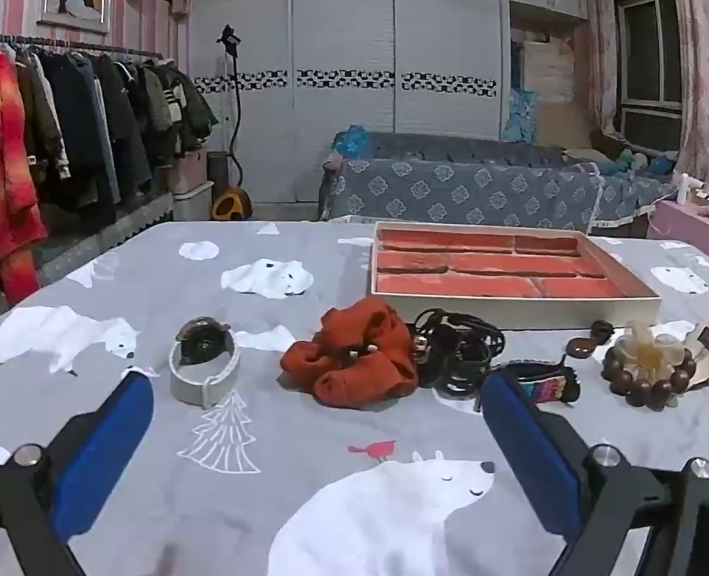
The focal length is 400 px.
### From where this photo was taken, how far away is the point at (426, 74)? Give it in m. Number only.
3.169

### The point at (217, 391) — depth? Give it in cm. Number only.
26.6

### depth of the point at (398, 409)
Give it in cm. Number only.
27.1

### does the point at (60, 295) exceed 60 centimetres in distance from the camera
no

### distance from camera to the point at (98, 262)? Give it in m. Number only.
0.450

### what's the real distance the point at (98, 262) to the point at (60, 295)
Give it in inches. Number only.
3.6

